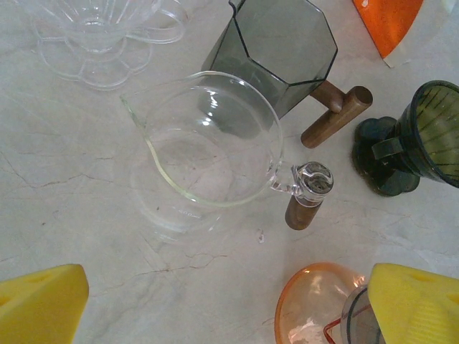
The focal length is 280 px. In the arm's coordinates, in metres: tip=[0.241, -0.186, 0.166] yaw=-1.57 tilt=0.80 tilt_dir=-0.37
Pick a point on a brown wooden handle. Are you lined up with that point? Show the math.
Brown wooden handle: pixel (357, 100)
Where the gripper would land, going straight down: (162, 265)
Error right in the picture ≈ 0.124 m
Error up in the picture ≈ 0.118 m
Picture right, in the arm's axes = (cos(yaw), sin(yaw)) = (cos(-1.57), sin(-1.57)) = (0.001, -1.000)
Picture up, in the arm's axes = (-sin(yaw), cos(yaw)) = (1.000, 0.001)
Move = error right × picture right + error up × picture up = 0.124 × (0.001, -1.000) + 0.118 × (1.000, 0.001) = (0.118, -0.124) m
Goal = tip + move = (0.241, -0.186) + (0.118, -0.124) = (0.359, -0.310) m
Length of the move = √(0.118² + (-0.124)²) = 0.171 m
Lined up (within 0.02 m)? 0.171 ≥ 0.02, so no
